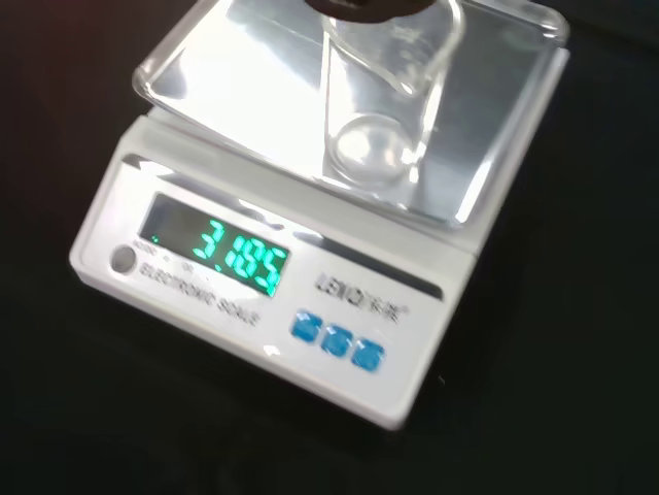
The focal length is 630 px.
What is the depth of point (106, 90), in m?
0.407
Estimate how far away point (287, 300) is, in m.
0.306
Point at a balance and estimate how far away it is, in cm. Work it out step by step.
Location: (269, 310)
Opposite edges: (137, 69), (490, 228)
Apparent size = sqrt((490 - 137)**2 + (228 - 69)**2) = 387 px
Real size ~ 19.3 cm
Distance from the camera = focal length * real size / apparent size = 630 * 19.3 / 387 = 31.4 cm
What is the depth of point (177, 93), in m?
0.319
